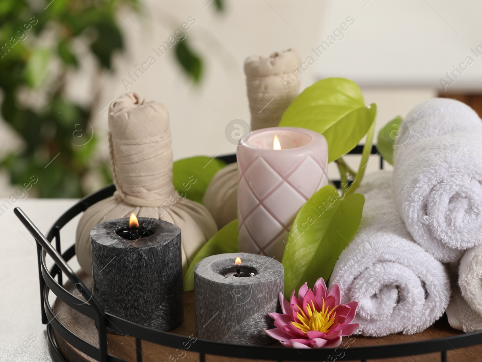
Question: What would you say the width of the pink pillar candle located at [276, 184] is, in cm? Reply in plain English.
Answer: A gripper closing on the pink pillar candle located at [276, 184] needs an opening of about 5.8cm.

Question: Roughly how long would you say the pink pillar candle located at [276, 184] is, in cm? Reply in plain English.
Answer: The object referred to as the pink pillar candle located at [276, 184] is roughly 10.1cm long.

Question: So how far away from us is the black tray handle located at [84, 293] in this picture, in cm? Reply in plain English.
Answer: The black tray handle located at [84, 293] sits 64.4cm from the camera.

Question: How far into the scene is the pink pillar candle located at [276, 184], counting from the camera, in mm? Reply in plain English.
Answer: The estimated depth of the pink pillar candle located at [276, 184] from the camera is 739mm.

